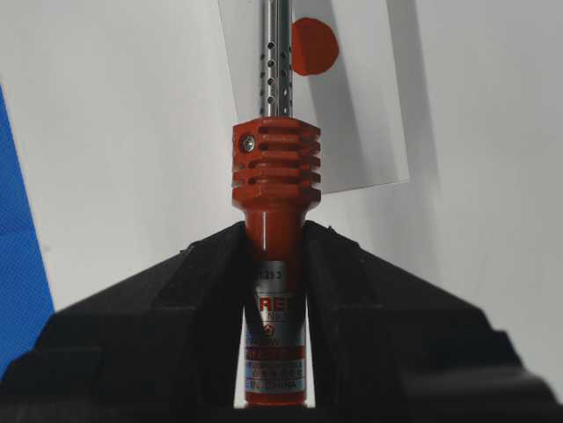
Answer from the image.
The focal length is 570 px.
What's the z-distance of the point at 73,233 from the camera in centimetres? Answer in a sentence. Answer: Its depth is about 22.2 cm.
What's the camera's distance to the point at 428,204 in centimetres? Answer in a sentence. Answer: The depth is 21.9 cm.
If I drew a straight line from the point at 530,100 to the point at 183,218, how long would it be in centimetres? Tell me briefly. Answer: 14.0 cm or so.
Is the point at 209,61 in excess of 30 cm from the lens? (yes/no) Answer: no
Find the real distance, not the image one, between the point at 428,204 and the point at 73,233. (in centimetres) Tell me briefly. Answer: Estimated: 13.8 cm.
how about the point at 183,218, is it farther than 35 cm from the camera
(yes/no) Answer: no
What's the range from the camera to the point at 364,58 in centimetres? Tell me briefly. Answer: Approximately 19.4 cm.
